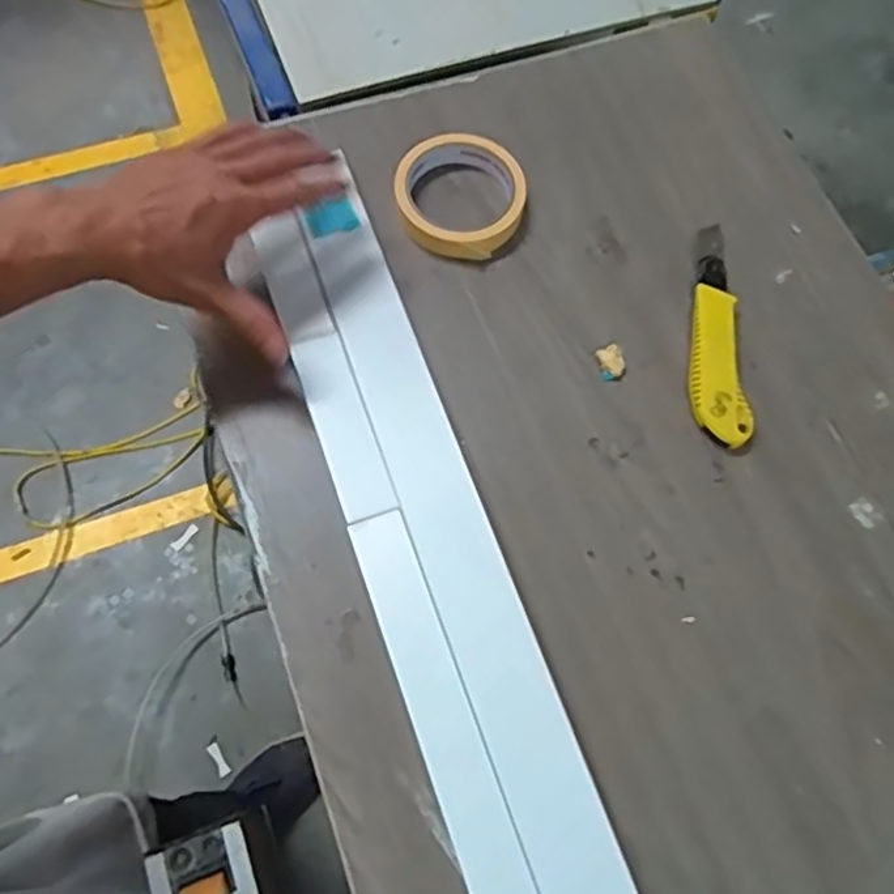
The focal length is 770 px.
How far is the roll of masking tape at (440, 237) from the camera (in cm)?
57.2
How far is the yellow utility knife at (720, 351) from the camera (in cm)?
54.6
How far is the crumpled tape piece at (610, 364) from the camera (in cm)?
53.9
